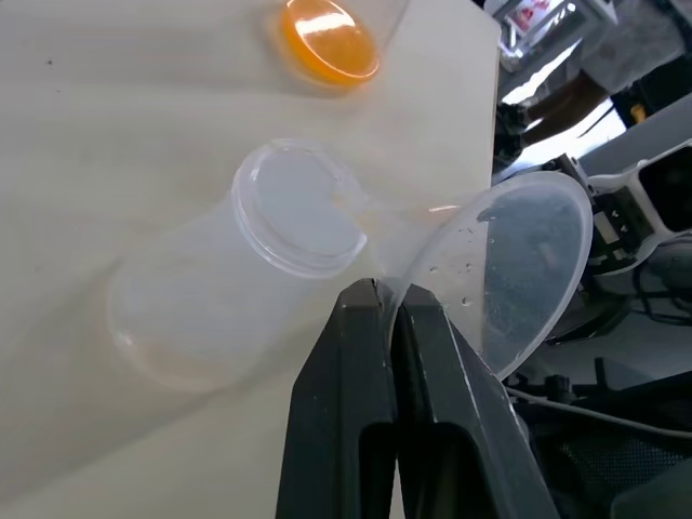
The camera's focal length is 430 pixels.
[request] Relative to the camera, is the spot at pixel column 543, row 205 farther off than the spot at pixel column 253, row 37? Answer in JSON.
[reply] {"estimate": false}
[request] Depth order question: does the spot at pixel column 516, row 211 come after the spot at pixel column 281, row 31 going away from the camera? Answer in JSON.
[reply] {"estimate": false}
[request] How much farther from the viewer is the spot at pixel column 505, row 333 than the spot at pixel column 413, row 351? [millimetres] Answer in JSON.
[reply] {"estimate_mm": 65}
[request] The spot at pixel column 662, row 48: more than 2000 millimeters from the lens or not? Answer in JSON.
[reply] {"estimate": false}
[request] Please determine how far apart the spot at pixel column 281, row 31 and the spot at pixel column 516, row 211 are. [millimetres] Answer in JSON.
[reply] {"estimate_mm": 309}
